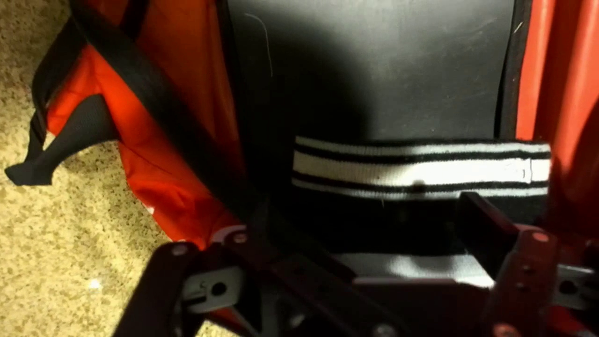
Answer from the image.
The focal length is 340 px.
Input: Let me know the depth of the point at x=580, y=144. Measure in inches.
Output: 9.8
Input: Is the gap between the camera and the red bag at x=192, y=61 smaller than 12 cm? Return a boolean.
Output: false
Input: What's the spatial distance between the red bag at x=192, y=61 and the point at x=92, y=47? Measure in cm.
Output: 5.8
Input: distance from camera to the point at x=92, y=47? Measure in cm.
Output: 20.6
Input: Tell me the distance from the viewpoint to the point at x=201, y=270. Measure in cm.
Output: 10.9
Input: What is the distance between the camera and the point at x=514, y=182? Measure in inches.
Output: 8.9
